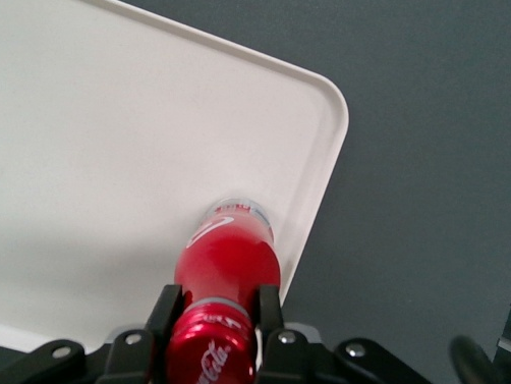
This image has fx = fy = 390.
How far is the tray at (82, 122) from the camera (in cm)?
28.6
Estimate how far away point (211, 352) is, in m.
0.114
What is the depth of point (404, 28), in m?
0.295
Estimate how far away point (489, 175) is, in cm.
32.0
